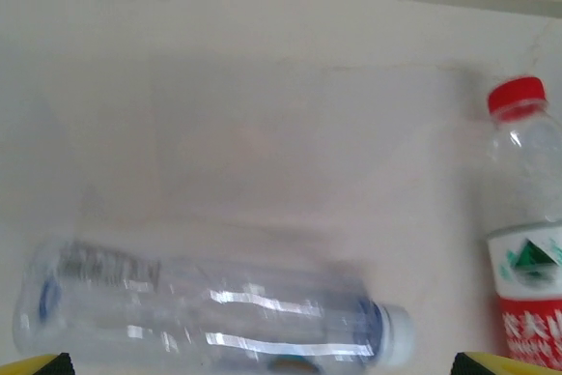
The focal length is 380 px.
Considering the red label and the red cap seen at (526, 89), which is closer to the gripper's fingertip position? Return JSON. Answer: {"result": "red label"}
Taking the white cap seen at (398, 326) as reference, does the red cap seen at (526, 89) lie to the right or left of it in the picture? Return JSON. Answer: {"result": "right"}
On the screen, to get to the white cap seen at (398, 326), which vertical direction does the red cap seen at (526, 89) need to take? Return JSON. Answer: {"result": "down"}
